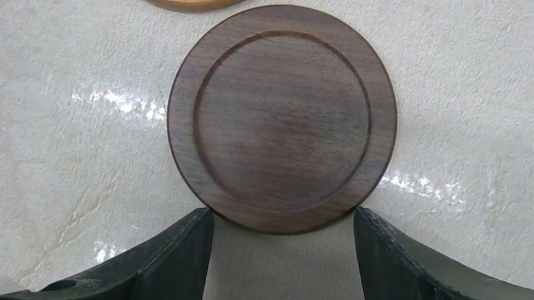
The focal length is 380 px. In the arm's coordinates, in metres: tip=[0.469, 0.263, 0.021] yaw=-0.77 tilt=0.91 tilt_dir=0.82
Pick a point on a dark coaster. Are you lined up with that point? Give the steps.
Dark coaster: at (283, 106)
Going straight down, the gripper lands at: (282, 216)
Offset right in the picture ≈ 0.001 m
Offset up in the picture ≈ 0.044 m
Picture right, in the arm's axes = (cos(yaw), sin(yaw)) = (cos(-0.77), sin(-0.77)) = (0.718, -0.696)
Picture up, in the arm's axes = (-sin(yaw), cos(yaw)) = (0.696, 0.718)
Move = offset right × picture right + offset up × picture up = 0.001 × (0.718, -0.696) + 0.044 × (0.696, 0.718) = (0.031, 0.031) m
New position = tip + move = (0.469, 0.263) + (0.031, 0.031) = (0.500, 0.294) m
Length of the move = √(0.031² + 0.031²) = 0.044 m
Lined up (within 0.02 m)? 0.044 ≥ 0.02, so no
